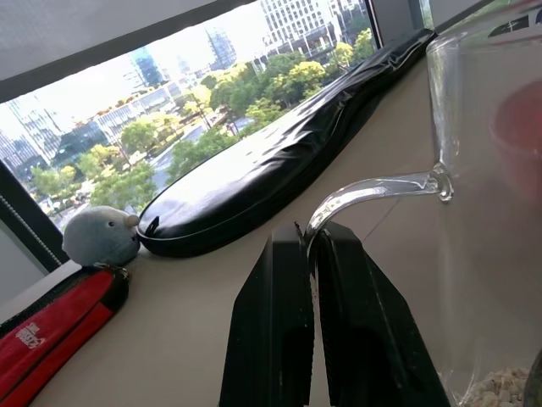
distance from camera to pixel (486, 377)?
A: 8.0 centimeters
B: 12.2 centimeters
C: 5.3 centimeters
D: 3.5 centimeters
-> B
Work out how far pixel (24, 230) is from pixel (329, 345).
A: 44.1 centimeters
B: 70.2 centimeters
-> B
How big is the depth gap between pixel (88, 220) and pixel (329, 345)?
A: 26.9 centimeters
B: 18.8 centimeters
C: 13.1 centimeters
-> A
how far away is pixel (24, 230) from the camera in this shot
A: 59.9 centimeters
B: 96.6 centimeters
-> A
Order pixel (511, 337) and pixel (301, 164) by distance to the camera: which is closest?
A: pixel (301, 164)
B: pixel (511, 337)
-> B
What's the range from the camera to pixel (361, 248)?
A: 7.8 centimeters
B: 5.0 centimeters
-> A
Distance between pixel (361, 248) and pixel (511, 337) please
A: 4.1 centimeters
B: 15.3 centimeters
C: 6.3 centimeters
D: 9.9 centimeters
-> D
